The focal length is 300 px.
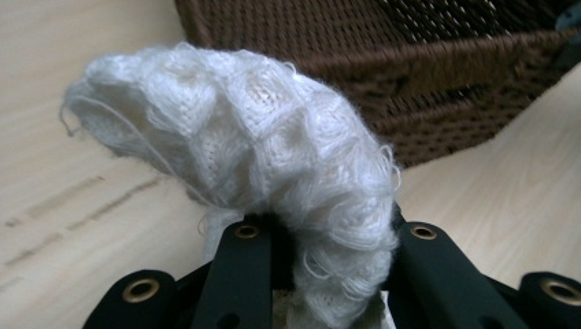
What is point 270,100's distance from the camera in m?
0.06

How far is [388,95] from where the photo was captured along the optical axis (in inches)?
6.14

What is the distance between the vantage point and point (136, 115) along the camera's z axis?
0.06 m

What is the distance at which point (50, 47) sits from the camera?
26.6 cm

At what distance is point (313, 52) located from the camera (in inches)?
12.36

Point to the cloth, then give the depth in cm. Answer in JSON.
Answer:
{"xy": [261, 163], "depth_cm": 6.1}

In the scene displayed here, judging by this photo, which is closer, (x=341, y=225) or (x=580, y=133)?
(x=341, y=225)

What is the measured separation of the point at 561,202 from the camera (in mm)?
253

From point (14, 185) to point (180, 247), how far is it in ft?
0.39

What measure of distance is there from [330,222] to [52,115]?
0.26 metres

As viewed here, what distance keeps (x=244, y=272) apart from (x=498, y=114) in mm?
244

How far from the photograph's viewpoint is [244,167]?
2.48 inches

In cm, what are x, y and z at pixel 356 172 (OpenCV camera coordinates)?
(1.4, 0.2, 6.3)

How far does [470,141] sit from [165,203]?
0.826ft

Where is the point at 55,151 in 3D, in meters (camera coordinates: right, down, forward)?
(-0.169, -0.009, 0.211)

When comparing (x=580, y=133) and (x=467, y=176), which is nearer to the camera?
(x=467, y=176)

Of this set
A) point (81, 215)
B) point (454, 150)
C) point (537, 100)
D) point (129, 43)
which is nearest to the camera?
point (81, 215)

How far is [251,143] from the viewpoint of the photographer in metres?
0.06
